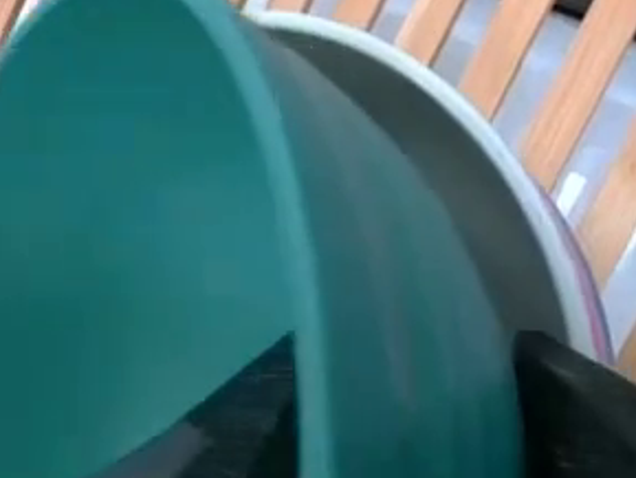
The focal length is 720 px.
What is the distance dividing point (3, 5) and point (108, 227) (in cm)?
21.3

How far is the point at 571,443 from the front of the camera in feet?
0.262

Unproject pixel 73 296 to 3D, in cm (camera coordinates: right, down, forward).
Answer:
(-5.7, 1.3, 17.0)

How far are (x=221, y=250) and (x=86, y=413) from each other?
0.171 feet

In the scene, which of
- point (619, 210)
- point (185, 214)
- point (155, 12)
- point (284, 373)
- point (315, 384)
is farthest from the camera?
point (619, 210)

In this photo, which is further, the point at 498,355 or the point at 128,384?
the point at 128,384

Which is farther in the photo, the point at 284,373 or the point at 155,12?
the point at 155,12

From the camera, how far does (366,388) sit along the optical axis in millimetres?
68

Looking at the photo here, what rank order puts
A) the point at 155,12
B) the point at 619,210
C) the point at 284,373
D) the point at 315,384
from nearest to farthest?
the point at 315,384 < the point at 284,373 < the point at 155,12 < the point at 619,210

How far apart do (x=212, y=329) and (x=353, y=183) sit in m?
0.095

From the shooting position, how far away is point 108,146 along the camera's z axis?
5.99 inches

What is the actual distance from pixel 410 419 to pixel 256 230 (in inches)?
3.34

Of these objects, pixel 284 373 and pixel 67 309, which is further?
pixel 67 309

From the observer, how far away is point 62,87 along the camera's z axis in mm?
144

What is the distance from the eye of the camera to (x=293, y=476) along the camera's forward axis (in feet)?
0.262

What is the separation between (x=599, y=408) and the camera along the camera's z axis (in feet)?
0.246

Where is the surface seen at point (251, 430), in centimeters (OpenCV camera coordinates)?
(-0.7, 1.9, 7.2)

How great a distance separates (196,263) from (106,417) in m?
0.044

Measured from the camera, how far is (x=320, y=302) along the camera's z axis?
6.5cm

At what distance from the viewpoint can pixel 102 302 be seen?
17.0cm

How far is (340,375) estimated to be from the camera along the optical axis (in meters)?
0.065

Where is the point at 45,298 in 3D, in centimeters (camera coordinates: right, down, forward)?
(-6.3, 1.4, 16.9)

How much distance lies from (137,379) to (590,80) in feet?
0.496
